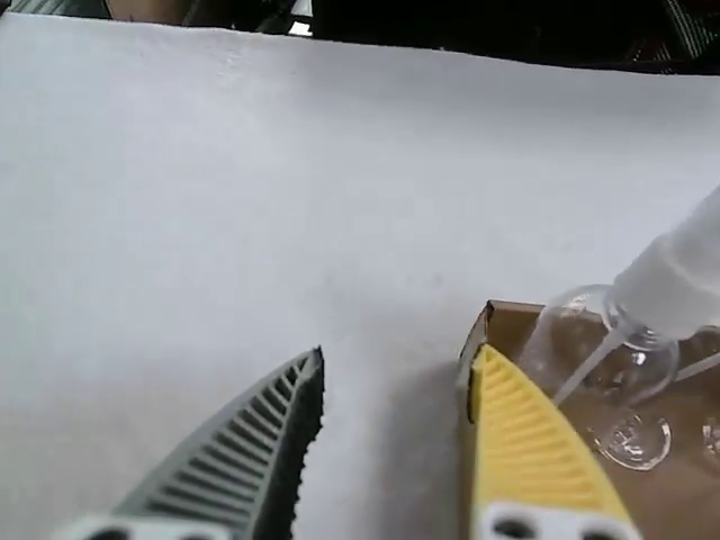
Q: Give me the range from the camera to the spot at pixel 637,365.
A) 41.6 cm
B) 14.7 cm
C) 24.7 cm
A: B
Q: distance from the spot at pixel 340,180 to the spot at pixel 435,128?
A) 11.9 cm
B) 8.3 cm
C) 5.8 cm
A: B
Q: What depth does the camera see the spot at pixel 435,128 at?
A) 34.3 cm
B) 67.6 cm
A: A
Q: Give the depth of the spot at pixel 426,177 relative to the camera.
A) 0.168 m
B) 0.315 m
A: B
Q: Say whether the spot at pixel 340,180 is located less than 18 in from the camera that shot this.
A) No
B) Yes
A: B
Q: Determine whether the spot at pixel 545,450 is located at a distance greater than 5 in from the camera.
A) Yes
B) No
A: B
